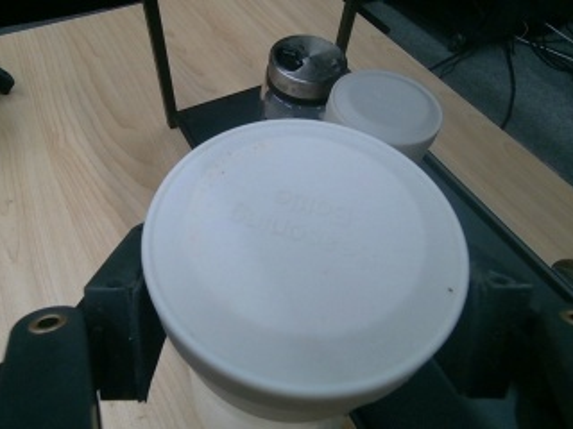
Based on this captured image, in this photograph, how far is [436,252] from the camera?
7.6 cm

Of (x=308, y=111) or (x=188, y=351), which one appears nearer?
(x=188, y=351)

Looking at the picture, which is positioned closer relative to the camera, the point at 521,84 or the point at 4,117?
the point at 4,117

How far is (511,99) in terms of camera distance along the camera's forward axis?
1.630 m

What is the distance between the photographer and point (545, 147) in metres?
1.491

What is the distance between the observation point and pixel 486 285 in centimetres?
7.3

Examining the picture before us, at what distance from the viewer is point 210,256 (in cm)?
7.1

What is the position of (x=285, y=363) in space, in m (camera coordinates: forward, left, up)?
(0.061, 0.000, -0.023)

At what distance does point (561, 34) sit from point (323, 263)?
2.272 m

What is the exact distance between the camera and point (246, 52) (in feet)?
1.533

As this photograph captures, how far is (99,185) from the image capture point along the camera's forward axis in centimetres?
33.5

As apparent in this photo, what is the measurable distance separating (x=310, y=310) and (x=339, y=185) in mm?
28

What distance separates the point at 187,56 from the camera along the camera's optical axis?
452 mm

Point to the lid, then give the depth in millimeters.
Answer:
[305,256], 72 millimeters

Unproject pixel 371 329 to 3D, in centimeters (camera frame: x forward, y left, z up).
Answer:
(6.6, -1.4, -1.9)

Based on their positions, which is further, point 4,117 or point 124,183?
point 4,117

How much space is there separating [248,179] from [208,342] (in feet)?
0.112

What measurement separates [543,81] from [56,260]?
1.996m
